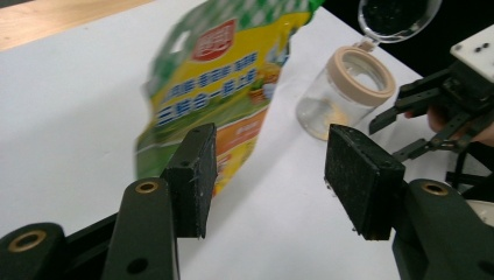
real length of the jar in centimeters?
11.8 centimeters

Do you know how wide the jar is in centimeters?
7.3 centimeters

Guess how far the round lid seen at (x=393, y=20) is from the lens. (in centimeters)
29.1 centimeters

